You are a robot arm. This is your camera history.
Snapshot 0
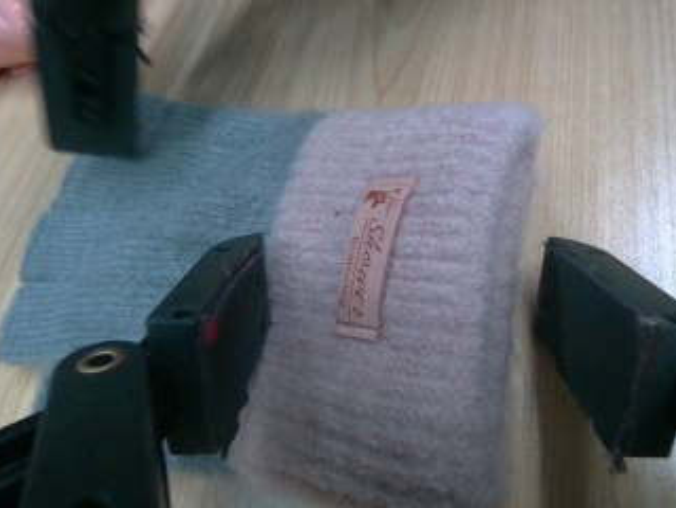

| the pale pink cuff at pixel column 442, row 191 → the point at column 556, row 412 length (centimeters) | 5.2 |
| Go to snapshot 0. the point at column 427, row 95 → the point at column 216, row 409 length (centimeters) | 11.2 |
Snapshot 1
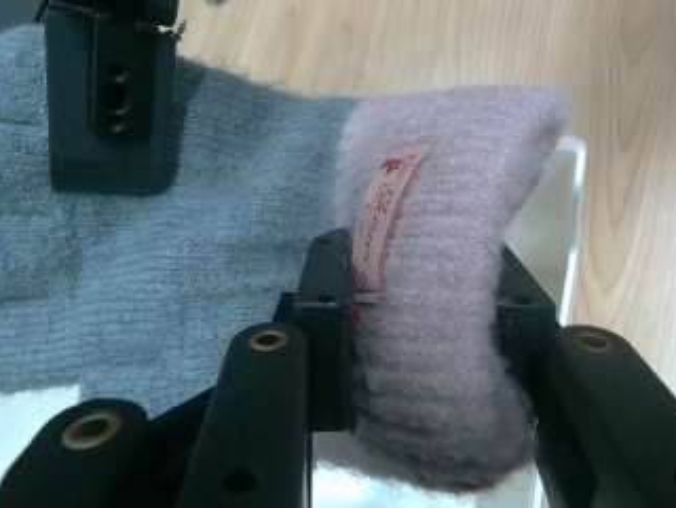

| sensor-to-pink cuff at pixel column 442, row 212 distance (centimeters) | 8.9 |
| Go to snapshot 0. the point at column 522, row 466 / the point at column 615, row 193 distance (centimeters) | 6.8 |
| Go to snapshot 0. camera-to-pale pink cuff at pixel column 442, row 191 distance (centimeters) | 9.3 |
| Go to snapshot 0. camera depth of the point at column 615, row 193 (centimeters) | 10.8 |
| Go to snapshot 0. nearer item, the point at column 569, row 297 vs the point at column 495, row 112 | point at column 569, row 297 |
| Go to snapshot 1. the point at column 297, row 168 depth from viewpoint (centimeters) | 13.9 |
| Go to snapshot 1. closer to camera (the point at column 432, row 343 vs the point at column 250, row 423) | point at column 250, row 423 |
